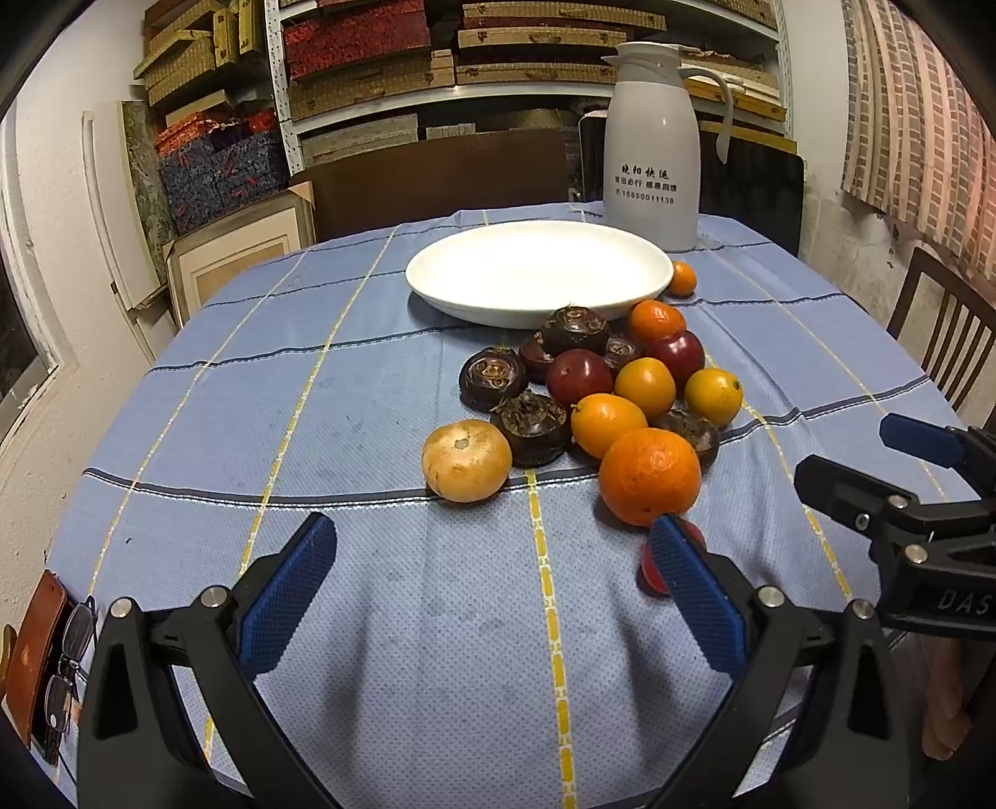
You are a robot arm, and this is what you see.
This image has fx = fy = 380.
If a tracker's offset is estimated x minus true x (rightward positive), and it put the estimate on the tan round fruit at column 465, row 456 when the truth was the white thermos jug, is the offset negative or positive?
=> negative
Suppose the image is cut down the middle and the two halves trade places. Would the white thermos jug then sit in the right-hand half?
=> no
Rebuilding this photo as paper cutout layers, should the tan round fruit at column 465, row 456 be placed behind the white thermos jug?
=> no
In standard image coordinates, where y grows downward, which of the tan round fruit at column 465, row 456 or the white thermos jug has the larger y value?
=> the tan round fruit
